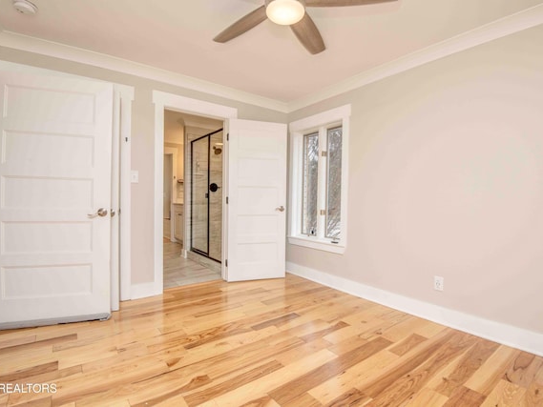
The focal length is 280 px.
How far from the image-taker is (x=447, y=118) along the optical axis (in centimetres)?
238

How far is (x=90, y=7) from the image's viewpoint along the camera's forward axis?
2.02 meters

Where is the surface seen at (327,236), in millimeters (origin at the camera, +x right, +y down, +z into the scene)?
(741, 440, 3646)

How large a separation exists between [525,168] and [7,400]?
348cm

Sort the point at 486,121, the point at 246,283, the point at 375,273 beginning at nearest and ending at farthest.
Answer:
the point at 486,121
the point at 375,273
the point at 246,283

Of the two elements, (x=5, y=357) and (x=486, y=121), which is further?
(x=486, y=121)

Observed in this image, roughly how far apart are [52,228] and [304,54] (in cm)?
267

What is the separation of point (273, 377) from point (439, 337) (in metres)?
1.39

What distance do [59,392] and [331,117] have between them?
10.9 ft

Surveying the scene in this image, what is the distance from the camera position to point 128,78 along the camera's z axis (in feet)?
9.37

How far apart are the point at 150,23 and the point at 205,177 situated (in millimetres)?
2846

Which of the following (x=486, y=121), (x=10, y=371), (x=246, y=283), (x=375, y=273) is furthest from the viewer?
(x=246, y=283)

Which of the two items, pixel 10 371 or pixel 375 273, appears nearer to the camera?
pixel 10 371

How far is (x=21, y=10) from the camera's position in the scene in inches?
80.3

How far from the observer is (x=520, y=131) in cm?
201

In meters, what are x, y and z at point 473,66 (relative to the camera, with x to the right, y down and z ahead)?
(1.63, -1.11, 2.23)

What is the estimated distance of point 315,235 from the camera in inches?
152

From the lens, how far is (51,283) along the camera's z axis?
7.66ft

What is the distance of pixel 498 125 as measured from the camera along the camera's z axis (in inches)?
82.9

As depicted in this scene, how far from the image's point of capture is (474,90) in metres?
2.22

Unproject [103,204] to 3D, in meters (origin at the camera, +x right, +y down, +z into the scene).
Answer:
(-1.48, 0.01, 2.49)

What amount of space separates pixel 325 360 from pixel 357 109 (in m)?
2.50

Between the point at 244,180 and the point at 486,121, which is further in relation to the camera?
the point at 244,180
